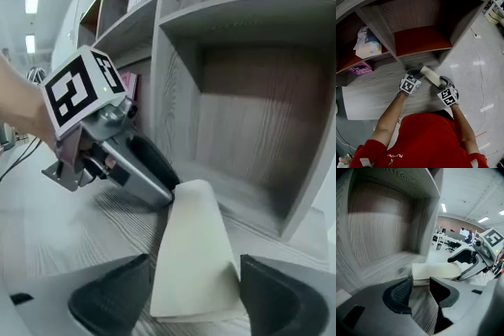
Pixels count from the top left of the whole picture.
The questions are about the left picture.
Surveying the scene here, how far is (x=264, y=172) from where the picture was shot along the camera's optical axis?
0.253 meters

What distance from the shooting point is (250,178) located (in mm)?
278

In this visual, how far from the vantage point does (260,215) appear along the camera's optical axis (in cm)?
17.9

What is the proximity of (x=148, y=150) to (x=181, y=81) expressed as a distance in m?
0.162

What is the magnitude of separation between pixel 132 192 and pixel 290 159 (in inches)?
10.54

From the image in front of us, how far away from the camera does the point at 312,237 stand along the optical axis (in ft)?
0.414

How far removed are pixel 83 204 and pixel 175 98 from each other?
0.821 ft

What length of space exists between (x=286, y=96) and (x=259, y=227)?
0.745 ft

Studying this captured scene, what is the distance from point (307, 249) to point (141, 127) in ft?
1.786

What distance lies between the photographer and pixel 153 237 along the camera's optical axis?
159 mm

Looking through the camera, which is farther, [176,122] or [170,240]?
[176,122]

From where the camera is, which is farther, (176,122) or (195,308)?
(176,122)

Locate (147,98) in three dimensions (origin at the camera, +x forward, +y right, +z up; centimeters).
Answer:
(46.2, -7.1, 22.8)

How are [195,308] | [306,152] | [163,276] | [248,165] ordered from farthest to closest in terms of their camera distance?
[248,165] > [306,152] > [163,276] > [195,308]

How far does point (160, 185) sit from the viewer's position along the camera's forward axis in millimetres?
164

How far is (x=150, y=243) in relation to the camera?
0.150 m

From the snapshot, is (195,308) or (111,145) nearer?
(195,308)

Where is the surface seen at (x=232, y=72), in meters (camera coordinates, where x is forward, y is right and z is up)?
(0.254, 0.122, 0.198)

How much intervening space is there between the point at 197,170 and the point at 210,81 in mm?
204

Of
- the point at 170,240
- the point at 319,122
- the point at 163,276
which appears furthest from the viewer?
the point at 319,122

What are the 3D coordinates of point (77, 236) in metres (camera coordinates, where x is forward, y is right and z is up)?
(0.163, -0.118, -0.083)

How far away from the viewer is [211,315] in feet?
0.196

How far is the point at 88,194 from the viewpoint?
0.804 ft
